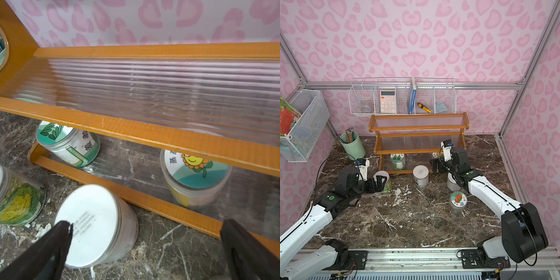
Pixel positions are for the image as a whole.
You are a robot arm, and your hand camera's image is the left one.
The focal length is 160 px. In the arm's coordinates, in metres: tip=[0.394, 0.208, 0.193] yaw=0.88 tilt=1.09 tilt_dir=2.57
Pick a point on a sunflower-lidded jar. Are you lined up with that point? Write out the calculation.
Sunflower-lidded jar: at (195, 169)
Spot straight below the gripper: (171, 248)
Error right in the image ≈ 0.043 m
Error up in the image ≈ 0.067 m
Image right, in the arm's axes = (cos(yaw), sin(yaw)) = (cos(0.88), sin(0.88)) = (0.637, 0.771)
Image up, in the arm's axes = (-sin(yaw), cos(yaw)) = (-0.771, 0.637)
Move = error right × image right + error up × image up = 0.043 × (0.637, 0.771) + 0.067 × (-0.771, 0.637) = (-0.024, 0.076) m
Goal = tip + move = (0.394, 0.208) + (-0.024, 0.076) = (0.370, 0.284) m
Distance to move = √((-0.024)² + 0.076²) = 0.080 m
Lined up (within 0.02 m)? 0.080 ≥ 0.02, so no
